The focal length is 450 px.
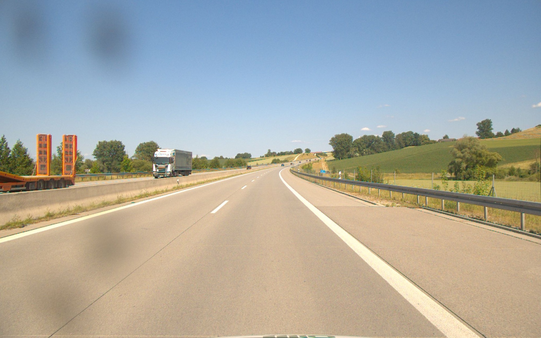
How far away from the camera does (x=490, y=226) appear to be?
12618 mm

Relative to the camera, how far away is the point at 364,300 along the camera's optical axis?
5.40m

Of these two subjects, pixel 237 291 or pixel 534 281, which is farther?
pixel 534 281

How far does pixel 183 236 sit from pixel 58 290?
4.67 m

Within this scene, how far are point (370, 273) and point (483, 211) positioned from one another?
11.6m

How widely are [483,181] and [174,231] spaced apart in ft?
72.2

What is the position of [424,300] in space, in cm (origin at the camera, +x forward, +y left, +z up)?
(542, -178, -152)

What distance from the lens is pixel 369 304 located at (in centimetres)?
519

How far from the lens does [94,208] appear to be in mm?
16447

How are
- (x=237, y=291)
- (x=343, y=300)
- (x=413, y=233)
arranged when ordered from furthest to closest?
(x=413, y=233), (x=237, y=291), (x=343, y=300)

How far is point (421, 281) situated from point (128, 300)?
388cm

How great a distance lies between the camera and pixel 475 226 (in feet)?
41.7

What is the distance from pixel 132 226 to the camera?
11875 mm

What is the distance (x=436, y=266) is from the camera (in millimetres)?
7357

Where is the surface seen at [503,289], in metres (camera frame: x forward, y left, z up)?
(5.95, -2.98, -1.54)

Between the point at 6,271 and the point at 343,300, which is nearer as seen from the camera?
the point at 343,300

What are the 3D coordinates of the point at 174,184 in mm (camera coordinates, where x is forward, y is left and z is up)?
(32261, 7144, -1264)

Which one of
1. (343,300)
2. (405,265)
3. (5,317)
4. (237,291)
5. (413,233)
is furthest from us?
(413,233)

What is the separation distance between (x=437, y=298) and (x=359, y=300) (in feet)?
3.06

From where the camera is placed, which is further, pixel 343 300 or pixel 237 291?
pixel 237 291

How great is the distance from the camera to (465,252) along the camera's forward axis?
868cm

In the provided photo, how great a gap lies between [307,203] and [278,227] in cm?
850

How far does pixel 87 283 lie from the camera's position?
19.9 feet
